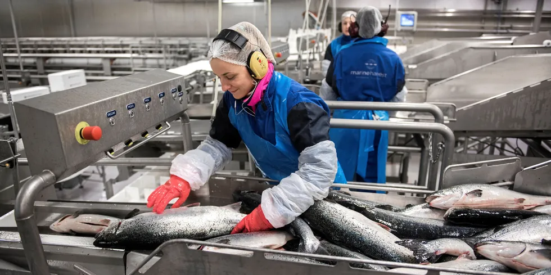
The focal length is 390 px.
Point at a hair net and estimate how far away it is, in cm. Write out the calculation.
Position in the image: (239, 53)
Edge pixels: (208, 52), (267, 41)
Size in the image = √((267 - 208)² + (52 - 41)²) = 60 px
True size ≈ 22.8 cm
Depth = focal length · true size / size in the image = 390 · 22.8 / 60 = 148.2 cm
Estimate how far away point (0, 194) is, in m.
1.788
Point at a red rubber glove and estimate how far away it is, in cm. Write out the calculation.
Position in the image: (169, 194)
Edge pixels: (147, 206), (188, 183)
Size in the image = √((188 - 147)² + (206 - 183)²) = 47 px
True size ≈ 19.4 cm
Depth = focal length · true size / size in the image = 390 · 19.4 / 47 = 161.0 cm
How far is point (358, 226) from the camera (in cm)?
142.8
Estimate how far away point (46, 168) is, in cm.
116.8
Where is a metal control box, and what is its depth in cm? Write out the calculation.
Position in the image: (101, 111)
Edge pixels: (23, 143), (184, 88)
Size in the image = √((184 - 23)² + (143 - 88)²) = 170 px
True size ≈ 54.4 cm
Depth = focal length · true size / size in the image = 390 · 54.4 / 170 = 124.8 cm
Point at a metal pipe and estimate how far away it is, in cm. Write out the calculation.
Position in the image: (407, 129)
Edge pixels: (332, 118), (453, 148)
Size in the image = √((453 - 332)² + (148 - 118)²) = 125 px
True size ≈ 59.2 cm
Depth = focal length · true size / size in the image = 390 · 59.2 / 125 = 184.7 cm
